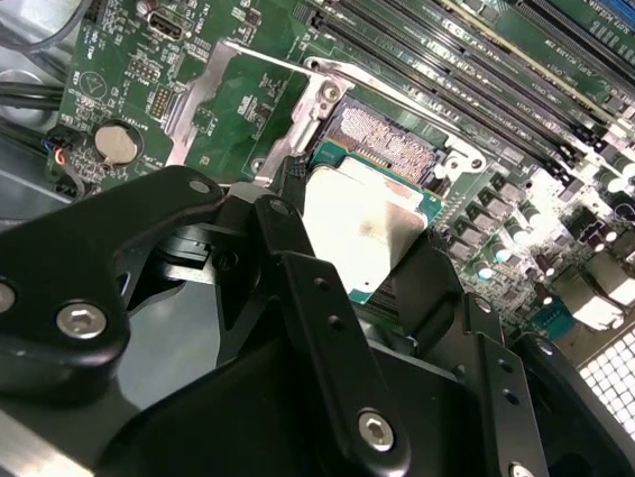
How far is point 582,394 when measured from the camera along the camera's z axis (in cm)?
10.2

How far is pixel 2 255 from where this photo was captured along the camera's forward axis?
0.069 metres

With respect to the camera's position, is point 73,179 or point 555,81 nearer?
point 555,81

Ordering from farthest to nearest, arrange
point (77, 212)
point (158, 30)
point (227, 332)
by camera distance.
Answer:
point (158, 30)
point (227, 332)
point (77, 212)

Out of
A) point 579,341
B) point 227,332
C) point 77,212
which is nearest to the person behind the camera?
point 77,212

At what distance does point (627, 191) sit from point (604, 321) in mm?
71

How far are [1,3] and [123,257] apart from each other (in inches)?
7.59

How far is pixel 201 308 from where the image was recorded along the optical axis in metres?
0.225

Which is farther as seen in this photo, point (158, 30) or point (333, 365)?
point (158, 30)

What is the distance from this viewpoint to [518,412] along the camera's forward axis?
8.5 cm

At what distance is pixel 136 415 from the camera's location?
6.4cm

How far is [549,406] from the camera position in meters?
0.105

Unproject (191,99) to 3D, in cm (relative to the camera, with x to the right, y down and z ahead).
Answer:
(-5.9, -6.5, 20.8)

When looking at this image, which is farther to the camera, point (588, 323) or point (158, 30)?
point (588, 323)

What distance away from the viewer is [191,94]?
207mm

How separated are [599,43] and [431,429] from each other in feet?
0.608

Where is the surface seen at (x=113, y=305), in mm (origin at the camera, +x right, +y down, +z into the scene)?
(-32, 10, 70)

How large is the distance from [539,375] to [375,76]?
14.3 centimetres

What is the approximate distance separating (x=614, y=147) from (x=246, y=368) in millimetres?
202

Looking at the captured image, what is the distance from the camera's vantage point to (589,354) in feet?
0.814

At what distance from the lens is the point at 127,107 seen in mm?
211

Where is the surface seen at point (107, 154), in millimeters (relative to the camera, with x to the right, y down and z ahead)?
(-103, -41, 219)

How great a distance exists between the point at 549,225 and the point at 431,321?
0.145 m
